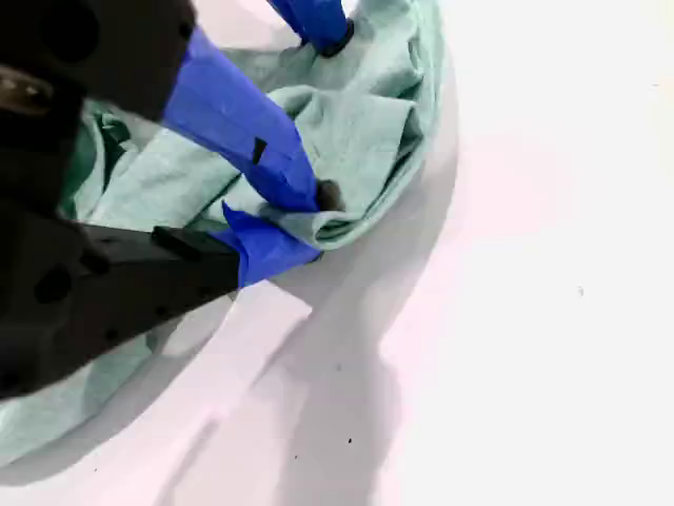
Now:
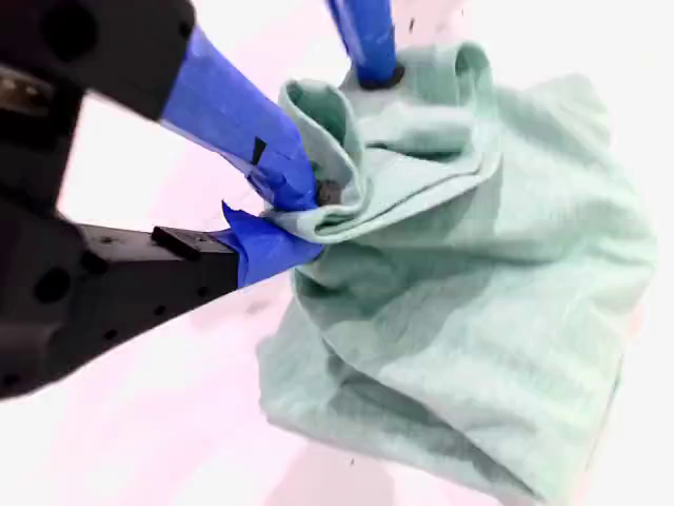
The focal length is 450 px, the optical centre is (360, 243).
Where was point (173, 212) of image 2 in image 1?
out of view
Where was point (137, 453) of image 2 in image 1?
out of view
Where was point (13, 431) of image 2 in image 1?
out of view
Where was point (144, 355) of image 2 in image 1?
out of view
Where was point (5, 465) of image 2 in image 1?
out of view
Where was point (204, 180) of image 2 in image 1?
out of view
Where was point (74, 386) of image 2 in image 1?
out of view
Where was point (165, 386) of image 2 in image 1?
out of view
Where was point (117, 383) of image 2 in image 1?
out of view
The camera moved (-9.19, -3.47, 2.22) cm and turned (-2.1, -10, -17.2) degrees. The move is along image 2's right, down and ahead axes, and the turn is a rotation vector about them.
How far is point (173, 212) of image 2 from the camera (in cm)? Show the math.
Match in image 1: out of view, so can't triangulate
Depth ~ 31.2 cm
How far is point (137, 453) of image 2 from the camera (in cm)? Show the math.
Match in image 1: out of view, so can't triangulate
Depth ~ 21.3 cm
